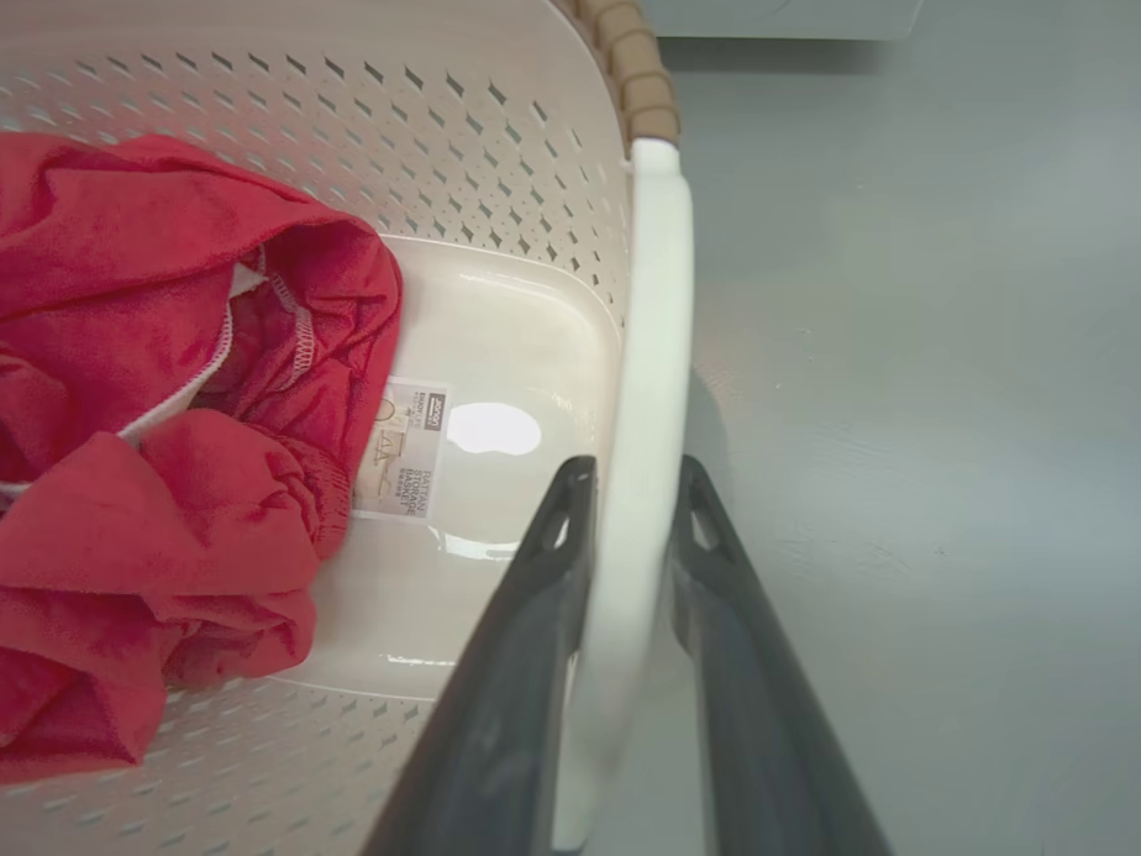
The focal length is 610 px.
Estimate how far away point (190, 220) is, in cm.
19.3
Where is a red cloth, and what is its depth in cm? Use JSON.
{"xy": [53, 252], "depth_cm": 17.7}
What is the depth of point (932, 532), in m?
0.225
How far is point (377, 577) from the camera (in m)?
0.246
